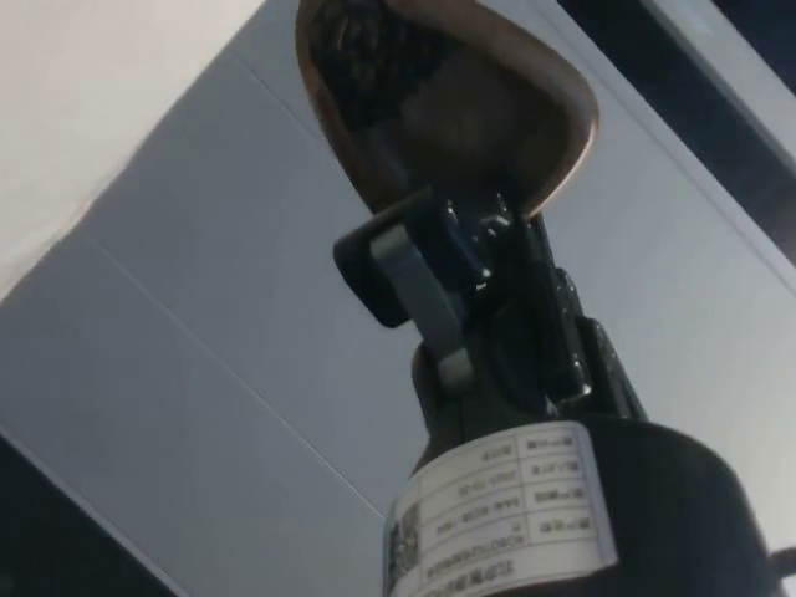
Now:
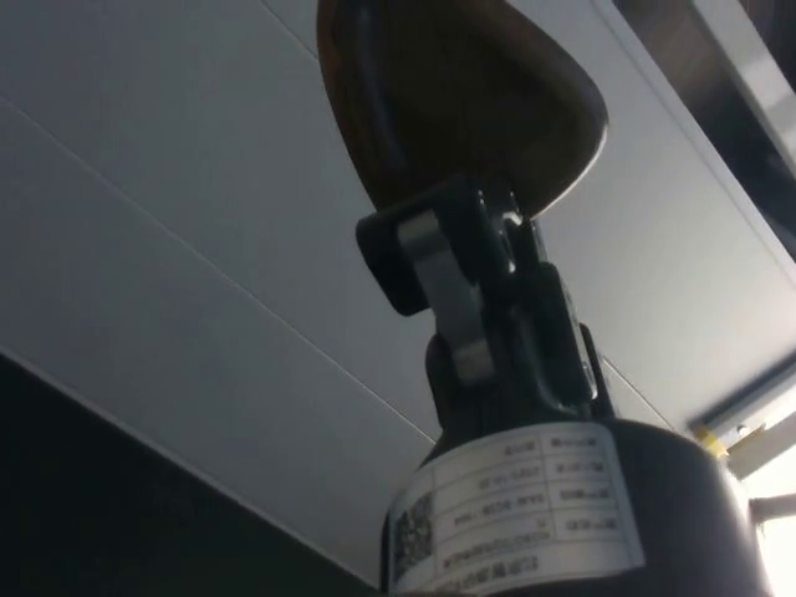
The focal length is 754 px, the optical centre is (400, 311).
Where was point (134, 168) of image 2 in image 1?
[266, 368]
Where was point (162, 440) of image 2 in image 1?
out of view
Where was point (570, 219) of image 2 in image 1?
[715, 439]
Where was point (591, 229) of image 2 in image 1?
[741, 452]
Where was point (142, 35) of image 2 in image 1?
[284, 249]
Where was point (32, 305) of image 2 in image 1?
[158, 498]
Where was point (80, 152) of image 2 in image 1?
[219, 352]
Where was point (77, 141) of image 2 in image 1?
[218, 342]
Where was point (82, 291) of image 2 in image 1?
[205, 487]
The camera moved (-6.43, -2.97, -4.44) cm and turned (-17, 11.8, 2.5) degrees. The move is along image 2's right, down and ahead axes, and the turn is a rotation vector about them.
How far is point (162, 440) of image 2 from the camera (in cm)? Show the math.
Match in image 1: out of view, so can't triangulate
Depth: about 161.5 cm
